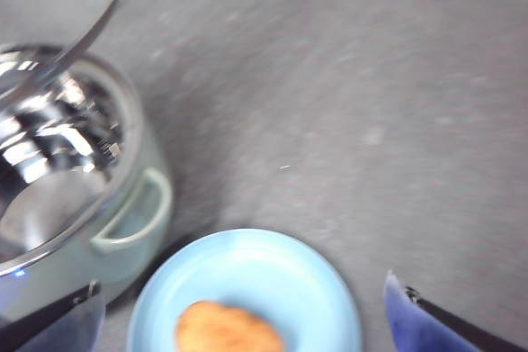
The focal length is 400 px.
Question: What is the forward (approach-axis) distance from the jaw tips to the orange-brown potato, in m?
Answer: Approx. 0.14 m

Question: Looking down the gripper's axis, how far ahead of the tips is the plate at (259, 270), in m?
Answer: Approx. 0.24 m

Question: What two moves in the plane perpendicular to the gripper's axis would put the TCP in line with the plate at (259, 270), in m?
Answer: Right 0.01 m and down 0.12 m

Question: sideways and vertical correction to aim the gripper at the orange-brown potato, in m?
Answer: Left 0.02 m and down 0.14 m

